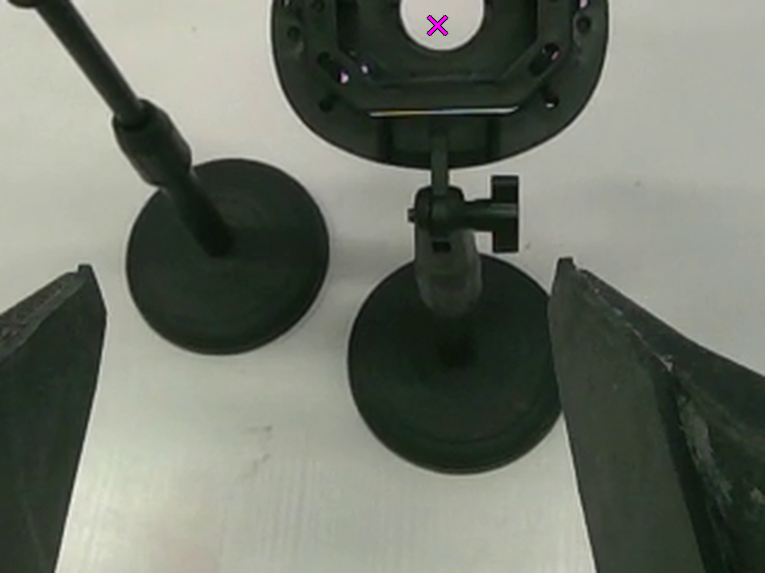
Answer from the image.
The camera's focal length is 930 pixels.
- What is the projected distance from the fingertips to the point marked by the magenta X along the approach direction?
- Roughly 0.346 meters.
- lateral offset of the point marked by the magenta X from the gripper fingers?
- Right 0.052 meters.
